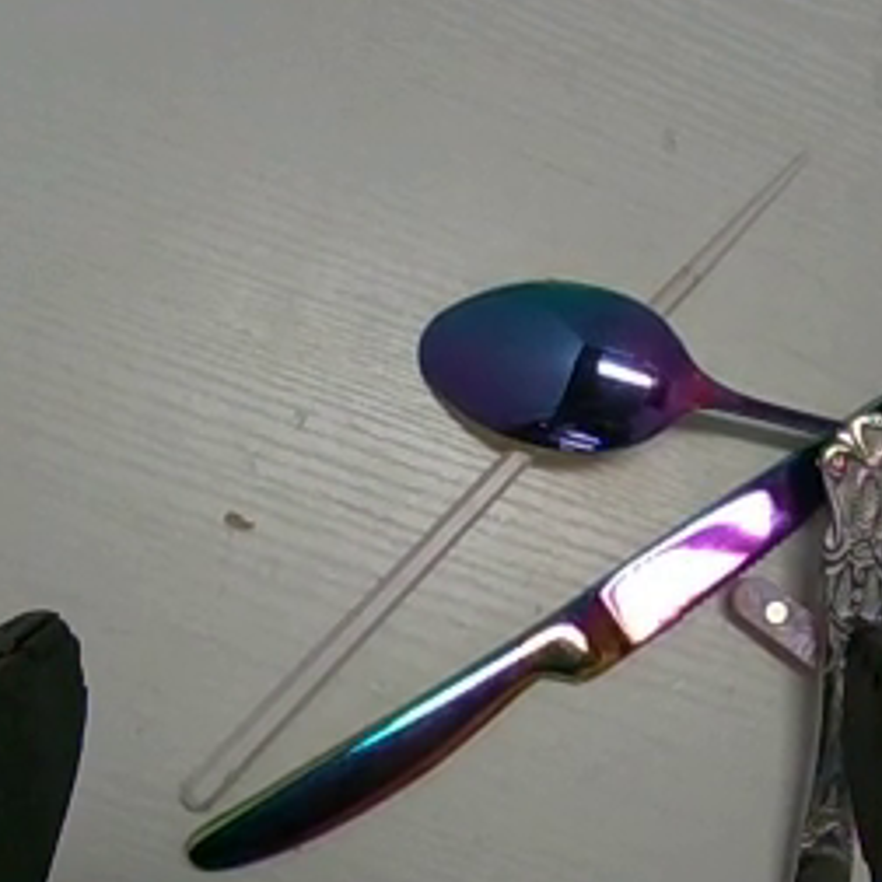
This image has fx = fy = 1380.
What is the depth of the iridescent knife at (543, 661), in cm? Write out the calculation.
Physical span ≈ 18.1 cm
Opposite edges: (214, 870), (823, 484)
Span in pixels = sqrt((823 - 214)^2 + (870 - 484)^2) = 721 px
Distance from the camera = focal length * physical span / span in pixels = 1380 * 18.1 / 721 = 34.6 cm
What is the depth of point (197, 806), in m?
0.33
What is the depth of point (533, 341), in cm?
34.3
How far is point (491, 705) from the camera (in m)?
0.34
